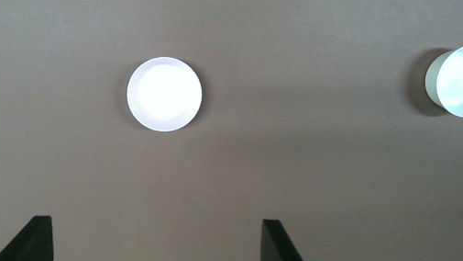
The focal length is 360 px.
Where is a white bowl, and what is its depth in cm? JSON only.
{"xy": [457, 82], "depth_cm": 57.7}
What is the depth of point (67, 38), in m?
0.597
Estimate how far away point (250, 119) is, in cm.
61.7
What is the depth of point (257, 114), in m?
0.616
